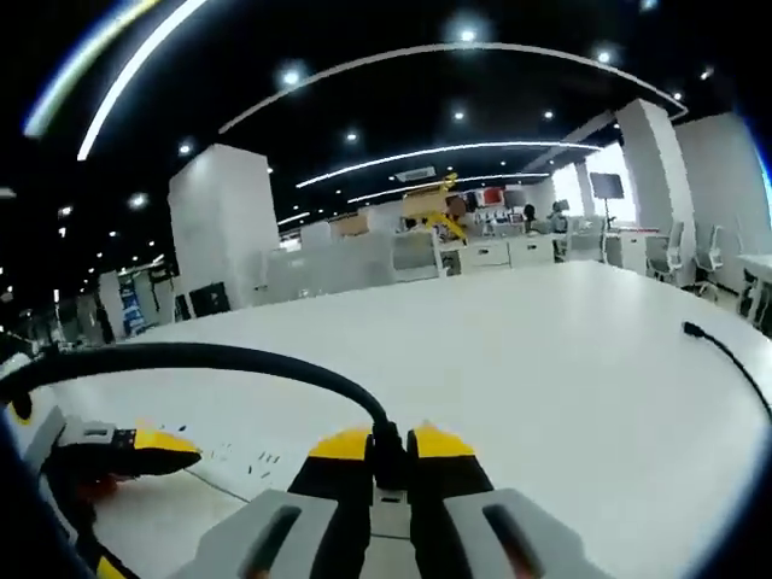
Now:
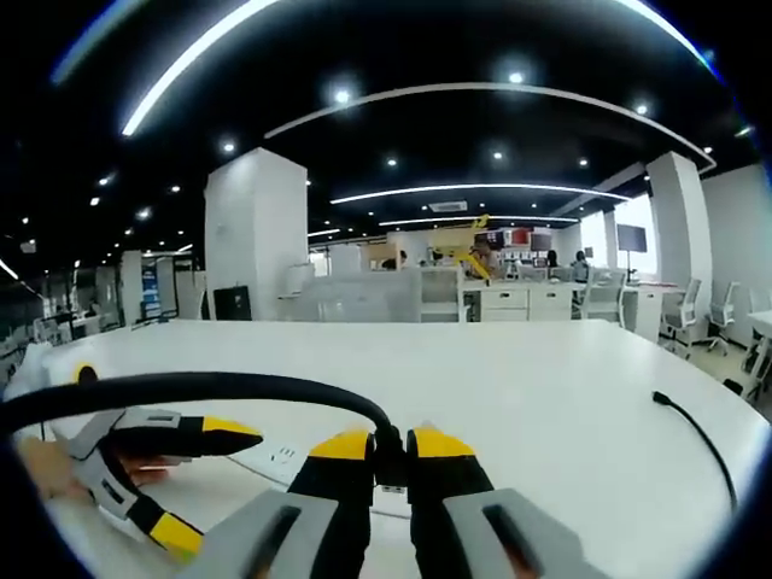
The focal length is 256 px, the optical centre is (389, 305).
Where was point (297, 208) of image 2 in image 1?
[262, 197]
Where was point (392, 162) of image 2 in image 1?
[352, 136]
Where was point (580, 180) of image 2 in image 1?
[548, 133]
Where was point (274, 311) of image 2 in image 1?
[252, 303]
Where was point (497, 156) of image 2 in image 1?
[459, 117]
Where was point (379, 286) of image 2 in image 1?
[352, 257]
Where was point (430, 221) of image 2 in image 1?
[399, 191]
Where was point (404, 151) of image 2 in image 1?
[364, 123]
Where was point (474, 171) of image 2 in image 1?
[437, 136]
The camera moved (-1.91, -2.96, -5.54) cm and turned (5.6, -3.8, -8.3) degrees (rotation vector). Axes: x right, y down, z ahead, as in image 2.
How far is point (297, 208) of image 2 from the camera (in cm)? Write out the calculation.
Match in image 1: (262, 197)
Lens distortion: too large to triangulate
Depth by eye ≈ 298.1 cm
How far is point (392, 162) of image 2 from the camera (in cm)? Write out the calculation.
Match in image 1: (352, 136)
Lens distortion: too large to triangulate
Depth by eye ≈ 363.1 cm
